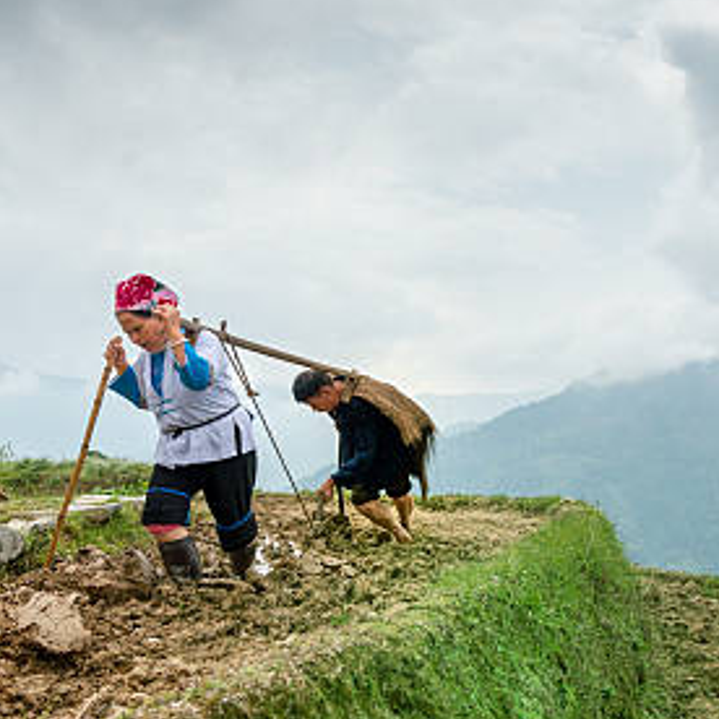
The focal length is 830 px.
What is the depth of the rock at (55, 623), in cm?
356.4
